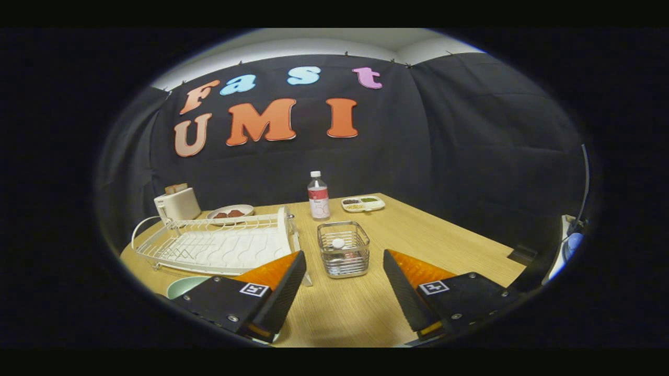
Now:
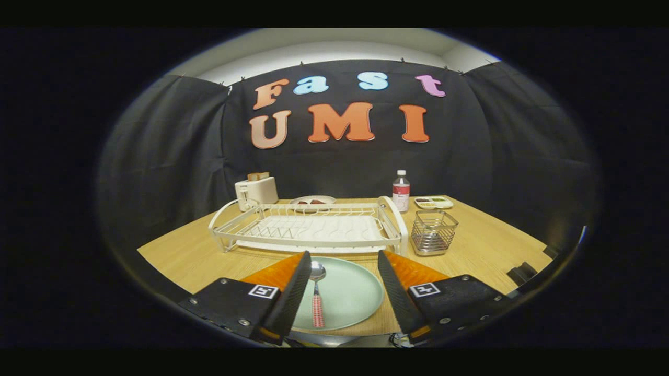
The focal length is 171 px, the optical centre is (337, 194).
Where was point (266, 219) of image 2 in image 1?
[182, 237]
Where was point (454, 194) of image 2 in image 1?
[388, 191]
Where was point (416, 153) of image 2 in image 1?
[343, 149]
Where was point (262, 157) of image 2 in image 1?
[187, 166]
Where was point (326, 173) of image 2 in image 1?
[246, 179]
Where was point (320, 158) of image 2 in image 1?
[241, 163]
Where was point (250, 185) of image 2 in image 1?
[166, 199]
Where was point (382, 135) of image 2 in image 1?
[305, 132]
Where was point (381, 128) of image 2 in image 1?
[304, 125]
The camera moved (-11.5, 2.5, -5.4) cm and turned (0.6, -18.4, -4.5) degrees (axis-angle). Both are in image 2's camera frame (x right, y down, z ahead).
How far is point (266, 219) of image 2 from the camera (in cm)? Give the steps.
Match in image 1: (182, 237)
Lens distortion: too large to triangulate
Depth by eye ≈ 57.8 cm
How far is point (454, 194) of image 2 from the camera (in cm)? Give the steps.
Match in image 1: (388, 191)
Lens distortion: too large to triangulate
Depth by eye ≈ 82.4 cm
